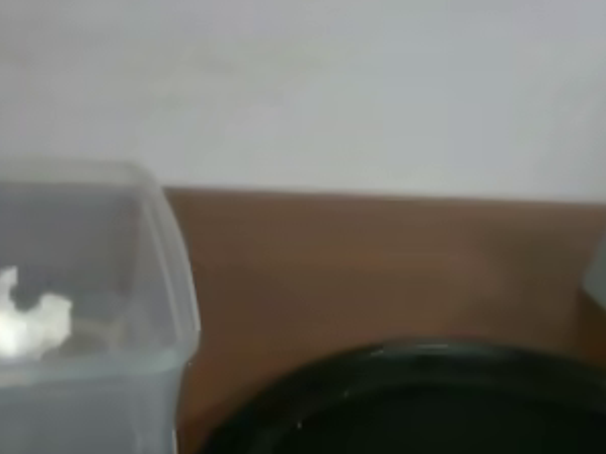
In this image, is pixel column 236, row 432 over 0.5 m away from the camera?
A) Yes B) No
B
